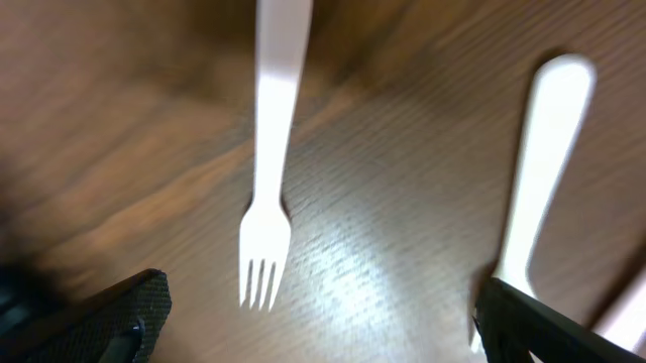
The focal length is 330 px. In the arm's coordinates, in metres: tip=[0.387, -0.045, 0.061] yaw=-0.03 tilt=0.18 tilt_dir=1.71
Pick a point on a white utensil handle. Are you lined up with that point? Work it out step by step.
White utensil handle: pixel (281, 94)
Spot straight below the gripper: (325, 211)
Gap right in the image ≈ -0.022 m
Gap up in the image ≈ 0.058 m
Image right, in the arm's axes = (cos(yaw), sin(yaw)) = (cos(-0.03), sin(-0.03)) = (1.000, -0.030)
Image up, in the arm's axes = (-sin(yaw), cos(yaw)) = (0.030, 1.000)
Move = gap right × image right + gap up × image up = -0.022 × (1.000, -0.030) + 0.058 × (0.030, 1.000) = (-0.020, 0.059) m
Goal = tip + move = (0.387, -0.045) + (-0.020, 0.059) = (0.367, 0.014) m
Length of the move = √((-0.020)² + 0.059²) = 0.062 m
Lined up (within 0.02 m)? 0.062 ≥ 0.02, so no
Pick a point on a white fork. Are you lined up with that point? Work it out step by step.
White fork: pixel (275, 50)
Spot straight below the gripper: (325, 211)
Gap right in the image ≈ -0.023 m
Gap up in the image ≈ 0.077 m
Image right, in the arm's axes = (cos(yaw), sin(yaw)) = (cos(-0.03), sin(-0.03)) = (1.000, -0.030)
Image up, in the arm's axes = (-sin(yaw), cos(yaw)) = (0.030, 1.000)
Move = gap right × image right + gap up × image up = -0.023 × (1.000, -0.030) + 0.077 × (0.030, 1.000) = (-0.021, 0.078) m
Goal = tip + move = (0.387, -0.045) + (-0.021, 0.078) = (0.366, 0.033) m
Length of the move = √((-0.021)² + 0.078²) = 0.081 m
Lined up (within 0.02 m)? 0.081 ≥ 0.02, so no
